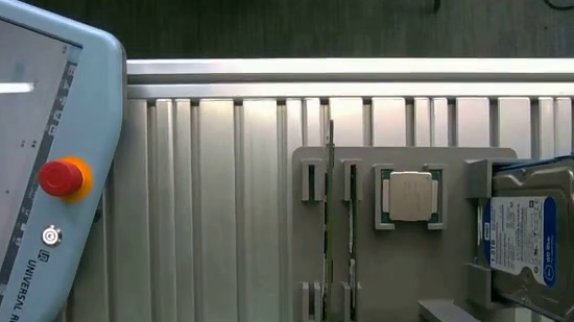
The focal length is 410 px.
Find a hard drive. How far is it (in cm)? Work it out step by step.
Position in the image: (552, 248)
Edges: (552, 161), (552, 319)
Size in pixels = 319 - 161 = 158 px
Physical size ~ 10.3 cm
Distance from the camera = focal length * physical size / size in pixels = 410 * 10.3 / 158 = 26.7 cm
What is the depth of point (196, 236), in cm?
37.9
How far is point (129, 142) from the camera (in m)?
0.375
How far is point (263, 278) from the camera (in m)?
0.381
